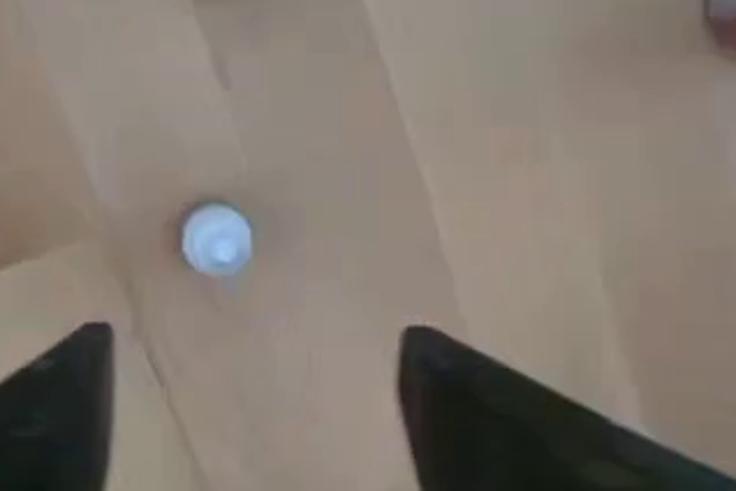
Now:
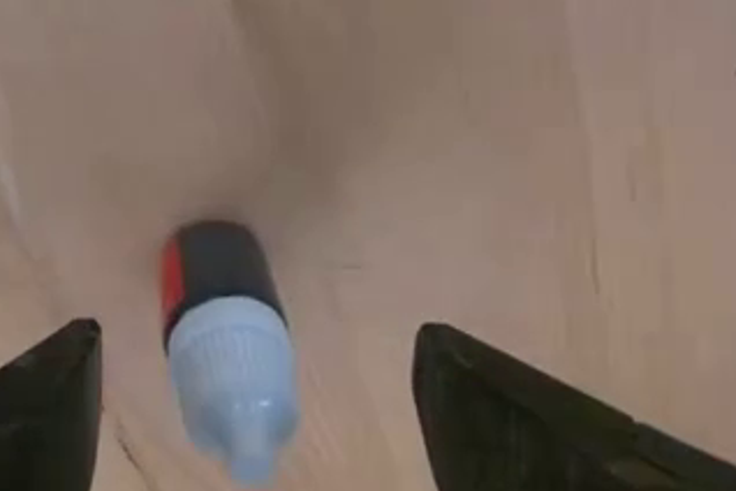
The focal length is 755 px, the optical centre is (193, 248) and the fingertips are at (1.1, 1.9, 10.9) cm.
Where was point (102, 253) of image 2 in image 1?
[141, 209]
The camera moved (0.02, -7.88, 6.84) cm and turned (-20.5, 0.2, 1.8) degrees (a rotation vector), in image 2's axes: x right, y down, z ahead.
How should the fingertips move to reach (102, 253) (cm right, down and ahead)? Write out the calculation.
In image 1: (141, 209)
Lens distortion: small
With the camera's turn undone = (141, 209) rotated by (20.5, -0.2, -1.8) degrees = (128, -78)
Parallax in y = -78 − 253 = -331 px
Pixels from centre = -78 − 248 = -326 px
Depth = (focal length × move down − pixels from centre × move ahead) ÷ parallax = (755 × (-7.88) − (-326) × 6.84) ÷ (-331) = (-5949.4 − (-2229.84)) ÷ (-331) = -3719.56 ÷ (-331) = 11.2 cm
Right of the camera = (x − centre x) × depth ÷ focal length = (102 − 193) × 11.2 ÷ 755 = -1.3 cm
Down from the camera = (y − centre y) × depth ÷ focal length = (253 − 248) × 11.2 ÷ 755 = 0.1 cm
Offset = (right, down, depth) − fingertips = (-1.3, 0.1, 11.2) − (1.1, 1.9, 10.9) = (-2.4, -1.8, 0.3) cm
Between the fingers? maybe
